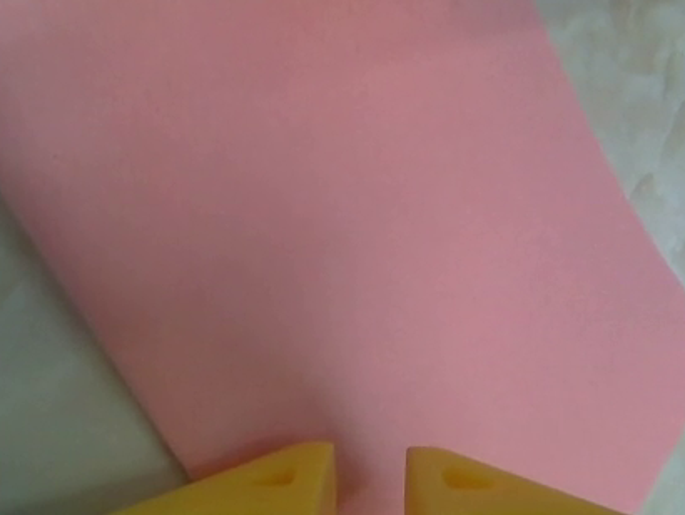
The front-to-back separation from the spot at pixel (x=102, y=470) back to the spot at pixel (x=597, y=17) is 49 mm.
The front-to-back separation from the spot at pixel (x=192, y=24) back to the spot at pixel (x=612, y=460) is 61 mm.
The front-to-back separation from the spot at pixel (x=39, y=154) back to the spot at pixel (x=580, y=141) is 56 mm.
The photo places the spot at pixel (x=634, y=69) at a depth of 138 mm.
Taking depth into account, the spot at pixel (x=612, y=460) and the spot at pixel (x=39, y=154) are 128 mm apart.
